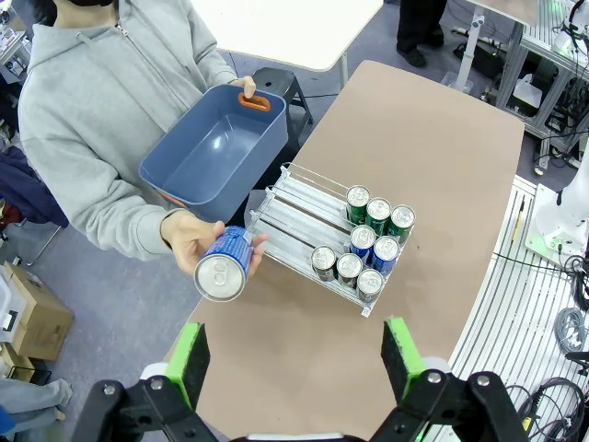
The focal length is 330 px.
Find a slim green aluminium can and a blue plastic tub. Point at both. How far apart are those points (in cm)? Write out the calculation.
Slim green aluminium can: pixel (379, 207), depth: about 67.5 cm
Blue plastic tub: pixel (207, 163), depth: about 69.0 cm
Offset in the image plane: about 37.8 cm
Depth offset = 69.0 - 67.5 = 1.5 cm
Distance = sqrt(offset in the image plane^2 + depth offset^2) = sqrt(37.8^2 + 1.5^2) = 37.8 cm
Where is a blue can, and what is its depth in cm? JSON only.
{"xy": [387, 249], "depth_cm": 63.6}
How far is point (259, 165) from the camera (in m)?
0.640
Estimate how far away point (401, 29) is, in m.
2.035
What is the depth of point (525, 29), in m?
1.214
